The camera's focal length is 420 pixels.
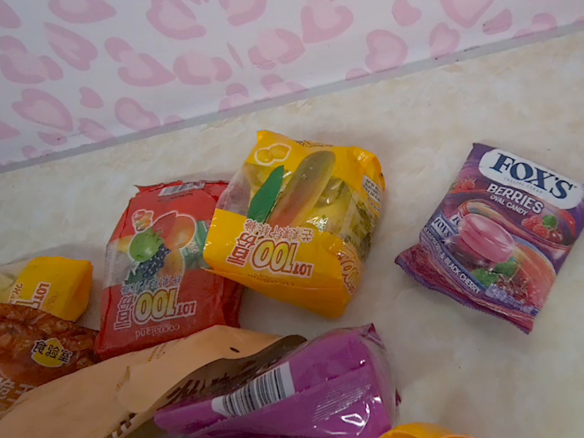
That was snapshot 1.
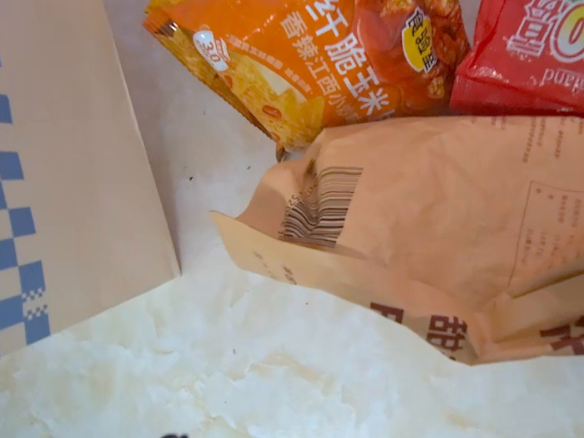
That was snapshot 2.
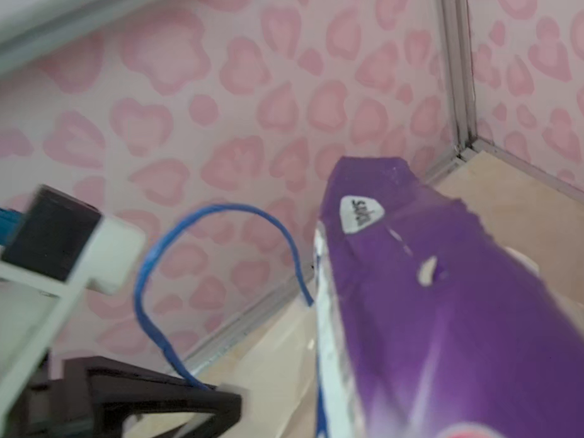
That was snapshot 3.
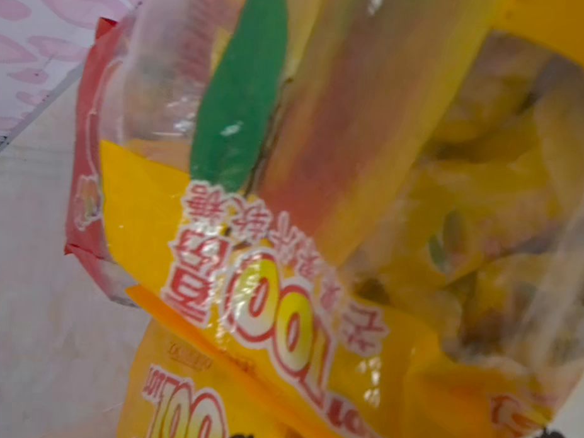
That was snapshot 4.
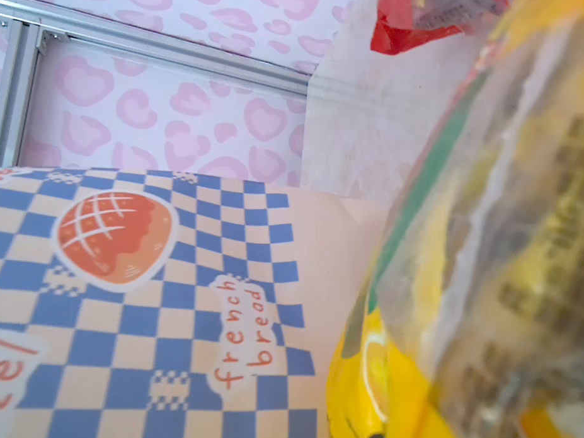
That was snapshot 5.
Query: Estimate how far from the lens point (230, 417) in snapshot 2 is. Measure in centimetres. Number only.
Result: 28.4
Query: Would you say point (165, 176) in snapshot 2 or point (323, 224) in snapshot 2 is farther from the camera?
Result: point (165, 176) in snapshot 2
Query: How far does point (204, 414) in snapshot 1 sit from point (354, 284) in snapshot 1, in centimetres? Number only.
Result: 17.1
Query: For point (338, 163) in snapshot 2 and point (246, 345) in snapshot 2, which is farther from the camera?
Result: point (246, 345) in snapshot 2
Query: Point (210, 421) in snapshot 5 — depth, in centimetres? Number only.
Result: 15.2
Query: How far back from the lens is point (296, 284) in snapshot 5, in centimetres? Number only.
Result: 20.6
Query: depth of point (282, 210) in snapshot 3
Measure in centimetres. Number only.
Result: 66.4
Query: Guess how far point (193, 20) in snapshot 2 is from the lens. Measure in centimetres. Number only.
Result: 18.7
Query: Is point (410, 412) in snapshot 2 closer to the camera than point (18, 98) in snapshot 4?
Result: yes
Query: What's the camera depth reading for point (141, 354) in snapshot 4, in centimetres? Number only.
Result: 22.9
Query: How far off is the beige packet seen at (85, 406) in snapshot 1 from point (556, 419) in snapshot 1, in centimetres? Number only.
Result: 35.5
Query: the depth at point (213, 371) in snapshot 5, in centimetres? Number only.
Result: 16.3
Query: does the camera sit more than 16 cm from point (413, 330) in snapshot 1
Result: yes
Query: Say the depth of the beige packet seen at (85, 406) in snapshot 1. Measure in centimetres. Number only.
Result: 36.1
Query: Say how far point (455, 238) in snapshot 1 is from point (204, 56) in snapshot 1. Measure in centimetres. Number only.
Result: 41.0
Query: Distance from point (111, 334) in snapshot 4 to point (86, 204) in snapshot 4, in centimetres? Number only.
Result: 16.2
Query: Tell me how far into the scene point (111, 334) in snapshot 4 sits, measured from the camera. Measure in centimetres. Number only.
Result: 36.8
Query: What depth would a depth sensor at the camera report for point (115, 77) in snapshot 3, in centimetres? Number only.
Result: 49.5
